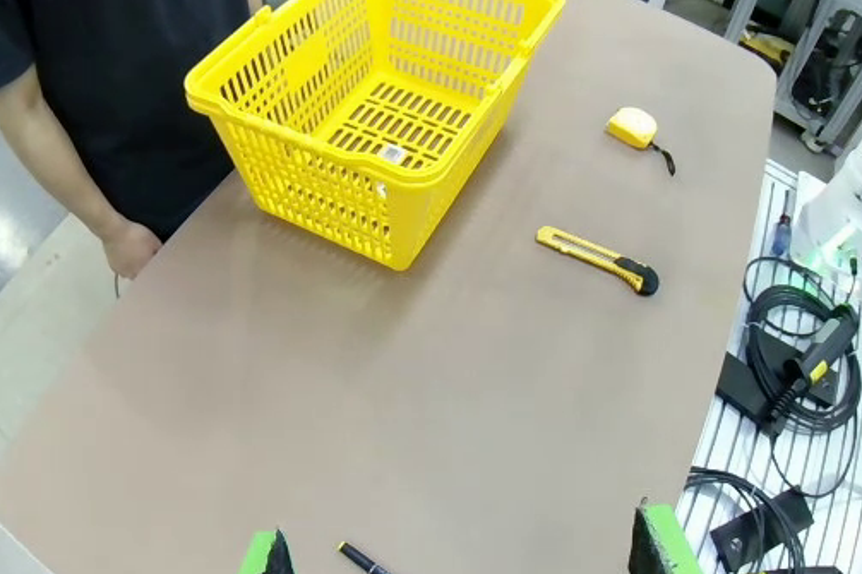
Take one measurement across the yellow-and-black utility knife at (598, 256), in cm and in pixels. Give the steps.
True size ≈ 14.2 cm
Edge pixels: (543, 228), (657, 287)
Size in the image = √((657 - 543)² + (287 - 228)²) = 128 px
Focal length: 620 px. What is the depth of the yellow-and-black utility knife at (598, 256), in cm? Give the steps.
Depth = focal length · true size / size in the image = 620 · 14.2 / 128 = 68.8 cm
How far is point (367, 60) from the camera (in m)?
0.741
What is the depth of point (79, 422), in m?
0.541
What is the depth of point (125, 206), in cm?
77.4
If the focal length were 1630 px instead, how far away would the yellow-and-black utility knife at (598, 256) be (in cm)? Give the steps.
Depth = focal length · true size / size in the image = 1630 · 14.2 / 128 = 180.8 cm
